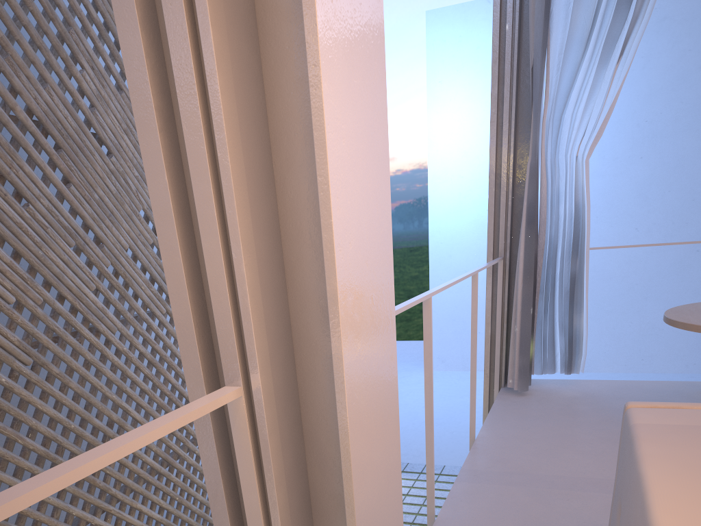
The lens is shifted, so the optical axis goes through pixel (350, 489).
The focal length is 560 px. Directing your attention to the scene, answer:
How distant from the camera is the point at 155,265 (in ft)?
9.18

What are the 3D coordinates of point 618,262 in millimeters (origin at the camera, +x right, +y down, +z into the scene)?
(3454, -2924, 7260)

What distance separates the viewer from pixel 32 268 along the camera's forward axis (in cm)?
215

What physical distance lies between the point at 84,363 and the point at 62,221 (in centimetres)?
56

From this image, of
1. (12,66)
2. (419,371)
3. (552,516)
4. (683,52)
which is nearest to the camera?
(552,516)

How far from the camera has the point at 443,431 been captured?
6.09 metres

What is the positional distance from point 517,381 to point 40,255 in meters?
1.85

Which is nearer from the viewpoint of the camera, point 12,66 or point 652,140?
point 12,66

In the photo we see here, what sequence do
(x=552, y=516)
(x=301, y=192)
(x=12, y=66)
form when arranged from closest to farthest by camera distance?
(x=301, y=192), (x=552, y=516), (x=12, y=66)

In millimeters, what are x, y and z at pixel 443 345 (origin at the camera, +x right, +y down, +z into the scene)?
(1407, -2168, 8482)

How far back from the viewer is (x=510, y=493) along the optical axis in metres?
1.37

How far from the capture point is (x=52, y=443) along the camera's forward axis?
3.73 metres

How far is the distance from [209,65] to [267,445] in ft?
0.94

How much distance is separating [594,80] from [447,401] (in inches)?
211

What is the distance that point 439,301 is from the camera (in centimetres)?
825

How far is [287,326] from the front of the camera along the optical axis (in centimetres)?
53

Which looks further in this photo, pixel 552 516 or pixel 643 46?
pixel 643 46

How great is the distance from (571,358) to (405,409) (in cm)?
487

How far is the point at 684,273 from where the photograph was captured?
7.06 metres

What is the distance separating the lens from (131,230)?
8.59 ft

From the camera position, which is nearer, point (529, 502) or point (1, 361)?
point (529, 502)

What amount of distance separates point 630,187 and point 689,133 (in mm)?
747

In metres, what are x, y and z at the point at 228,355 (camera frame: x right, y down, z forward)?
(-0.11, -0.12, 0.49)
